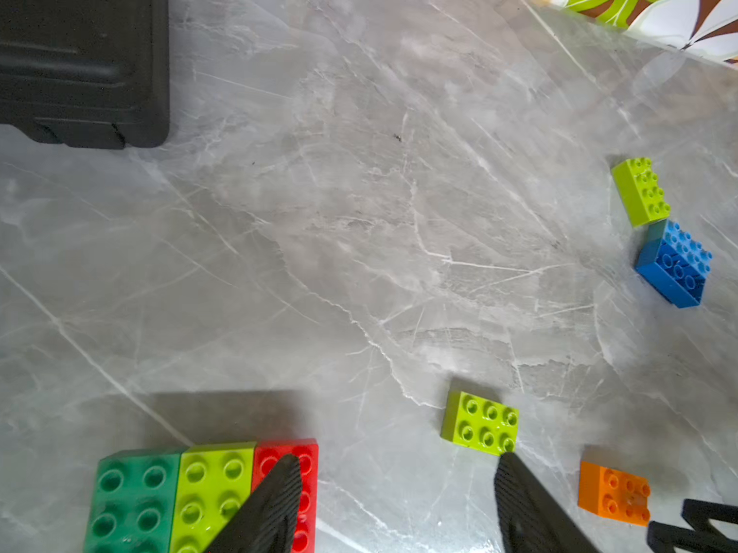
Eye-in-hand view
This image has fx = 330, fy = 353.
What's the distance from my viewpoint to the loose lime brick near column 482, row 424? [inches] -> About 8.8 in.
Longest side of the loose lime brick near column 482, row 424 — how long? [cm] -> About 5.3 cm.
